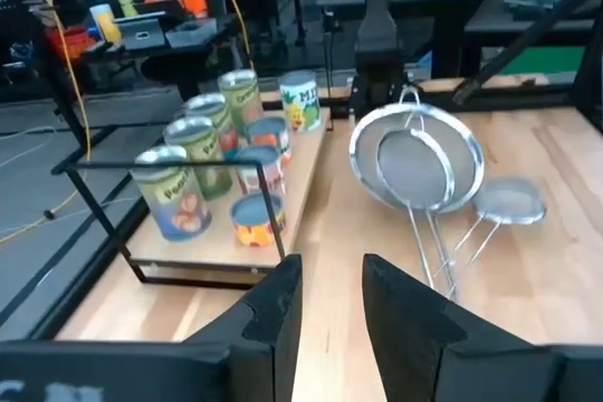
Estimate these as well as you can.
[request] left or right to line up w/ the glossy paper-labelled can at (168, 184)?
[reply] Easy: left.
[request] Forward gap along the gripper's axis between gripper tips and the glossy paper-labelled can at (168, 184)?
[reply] About 291 millimeters, forward only.
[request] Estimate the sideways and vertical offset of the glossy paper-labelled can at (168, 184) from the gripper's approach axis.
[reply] It's 156 millimeters left and 61 millimeters down.
